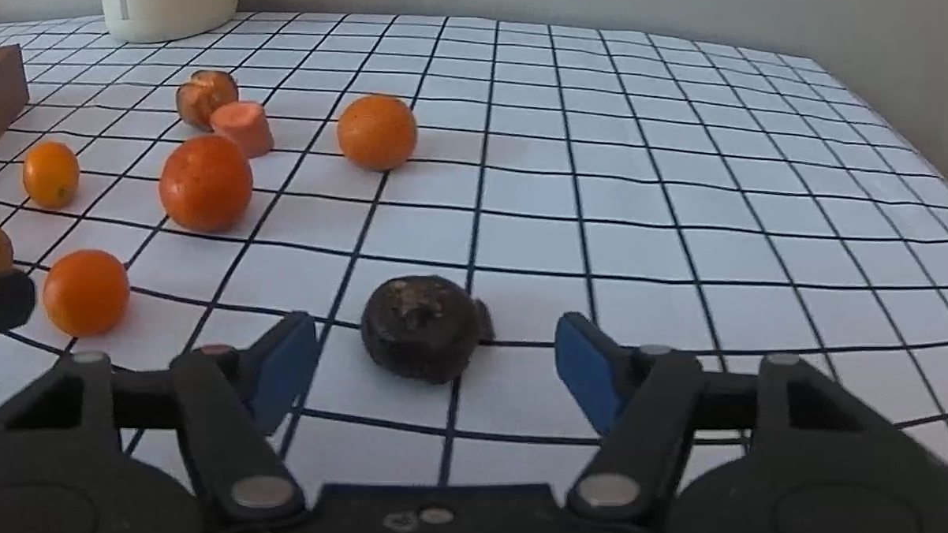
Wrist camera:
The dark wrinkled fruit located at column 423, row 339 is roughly 38 mm across.
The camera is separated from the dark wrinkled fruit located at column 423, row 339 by 176 mm.
